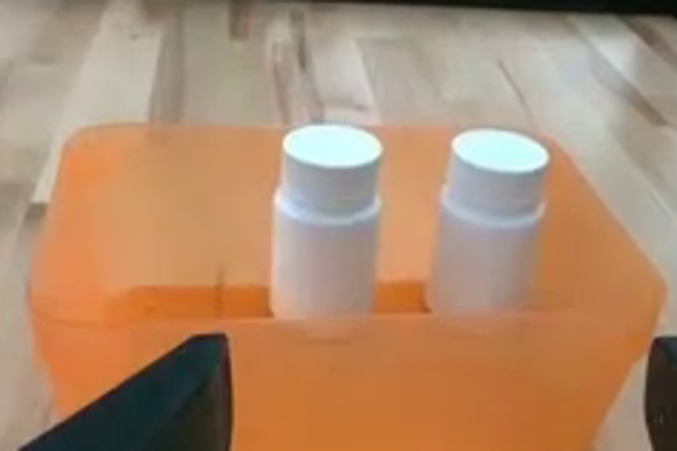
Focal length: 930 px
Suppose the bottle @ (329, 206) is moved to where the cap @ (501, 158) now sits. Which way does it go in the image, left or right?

Right.

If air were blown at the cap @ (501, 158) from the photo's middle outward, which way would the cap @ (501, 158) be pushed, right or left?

Right.

